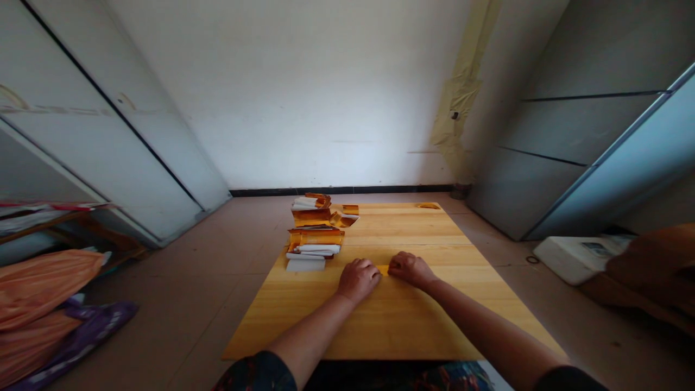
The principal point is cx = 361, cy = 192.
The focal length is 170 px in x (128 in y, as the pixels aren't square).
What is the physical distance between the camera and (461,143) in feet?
4.927

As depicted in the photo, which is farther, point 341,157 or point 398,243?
point 341,157

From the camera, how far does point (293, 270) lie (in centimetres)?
46.7

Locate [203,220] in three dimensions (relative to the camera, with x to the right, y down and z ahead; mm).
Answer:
(-1430, 332, 1553)

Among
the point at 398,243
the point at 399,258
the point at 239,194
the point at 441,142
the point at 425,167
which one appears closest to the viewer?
the point at 399,258

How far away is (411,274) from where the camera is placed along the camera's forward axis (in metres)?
0.387

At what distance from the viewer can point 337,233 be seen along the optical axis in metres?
0.547

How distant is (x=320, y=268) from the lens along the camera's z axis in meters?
0.467

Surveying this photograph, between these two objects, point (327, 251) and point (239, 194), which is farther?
point (239, 194)

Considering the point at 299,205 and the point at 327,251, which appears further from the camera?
the point at 299,205

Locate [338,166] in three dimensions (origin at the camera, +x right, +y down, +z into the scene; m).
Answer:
(-0.233, -0.357, 1.746)

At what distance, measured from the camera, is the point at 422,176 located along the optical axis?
183.5 cm

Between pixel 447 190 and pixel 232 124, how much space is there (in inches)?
86.85

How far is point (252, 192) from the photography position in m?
1.907

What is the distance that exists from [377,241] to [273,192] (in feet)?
5.829

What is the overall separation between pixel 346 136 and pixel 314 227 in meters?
1.285

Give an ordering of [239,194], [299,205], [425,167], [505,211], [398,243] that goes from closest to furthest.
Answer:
[398,243]
[299,205]
[505,211]
[425,167]
[239,194]

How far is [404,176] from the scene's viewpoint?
71.46 inches

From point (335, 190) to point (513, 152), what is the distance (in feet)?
5.007

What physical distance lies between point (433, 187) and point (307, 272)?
1.751m

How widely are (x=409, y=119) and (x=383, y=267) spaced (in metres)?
1.490

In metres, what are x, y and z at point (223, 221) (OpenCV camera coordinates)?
(-1.230, 0.332, 1.527)

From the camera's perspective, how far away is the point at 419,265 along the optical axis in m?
0.404
